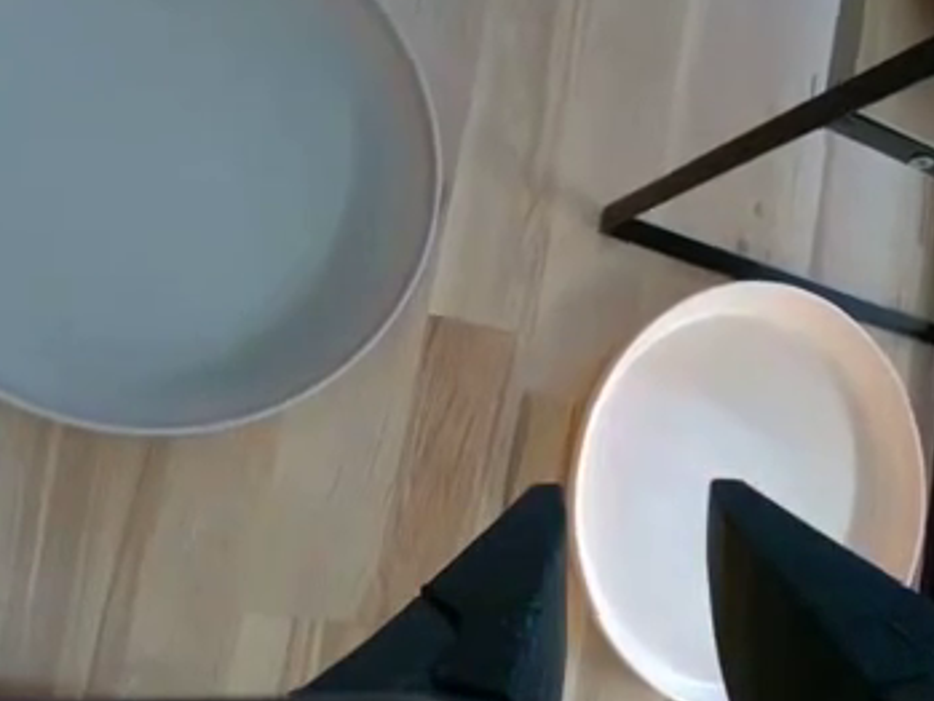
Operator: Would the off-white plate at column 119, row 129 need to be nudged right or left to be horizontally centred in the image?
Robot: right
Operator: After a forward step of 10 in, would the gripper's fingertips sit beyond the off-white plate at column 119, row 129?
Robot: yes
